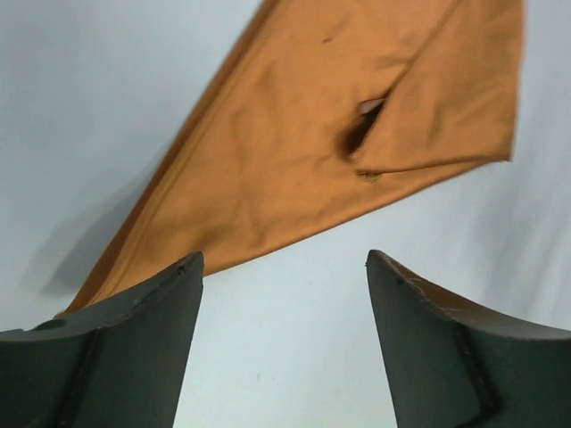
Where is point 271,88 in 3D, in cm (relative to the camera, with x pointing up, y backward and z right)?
(7.8, -21.9, -0.7)

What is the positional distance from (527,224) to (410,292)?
481 mm

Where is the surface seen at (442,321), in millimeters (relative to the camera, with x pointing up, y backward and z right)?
(-25, -76, 36)

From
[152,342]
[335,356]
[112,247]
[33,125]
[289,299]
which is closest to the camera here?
[152,342]

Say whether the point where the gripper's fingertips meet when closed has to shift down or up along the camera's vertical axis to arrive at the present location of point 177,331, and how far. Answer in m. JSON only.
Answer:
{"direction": "down", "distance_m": 0.022}

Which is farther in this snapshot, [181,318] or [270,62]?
[270,62]

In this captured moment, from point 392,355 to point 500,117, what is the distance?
0.33 meters

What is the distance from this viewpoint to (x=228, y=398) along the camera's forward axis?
0.799 feet

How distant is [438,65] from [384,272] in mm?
255

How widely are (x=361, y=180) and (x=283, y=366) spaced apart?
159 mm

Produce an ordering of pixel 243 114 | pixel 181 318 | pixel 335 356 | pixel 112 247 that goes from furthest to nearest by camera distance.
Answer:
pixel 335 356 → pixel 243 114 → pixel 112 247 → pixel 181 318

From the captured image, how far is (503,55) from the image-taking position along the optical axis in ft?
1.09

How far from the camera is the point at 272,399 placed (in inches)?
10.49

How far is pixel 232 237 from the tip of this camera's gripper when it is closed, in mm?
70

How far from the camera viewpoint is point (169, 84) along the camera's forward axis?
0.613 ft

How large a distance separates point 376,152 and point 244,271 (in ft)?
0.44

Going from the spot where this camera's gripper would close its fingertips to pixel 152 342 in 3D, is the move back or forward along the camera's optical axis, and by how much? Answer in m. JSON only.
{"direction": "back", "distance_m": 0.058}

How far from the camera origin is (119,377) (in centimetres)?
7.4

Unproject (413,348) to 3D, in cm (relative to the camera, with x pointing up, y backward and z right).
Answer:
(-3.8, -9.3, 3.6)

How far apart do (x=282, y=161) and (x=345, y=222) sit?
0.257 feet

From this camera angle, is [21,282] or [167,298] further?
[21,282]

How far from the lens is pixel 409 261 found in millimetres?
333

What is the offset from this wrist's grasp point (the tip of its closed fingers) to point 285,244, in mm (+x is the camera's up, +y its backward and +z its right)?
(-6, -94, 4)

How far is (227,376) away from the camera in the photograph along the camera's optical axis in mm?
239

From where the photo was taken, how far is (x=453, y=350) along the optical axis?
0.232 ft

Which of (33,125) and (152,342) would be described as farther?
(33,125)

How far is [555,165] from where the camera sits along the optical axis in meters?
0.48
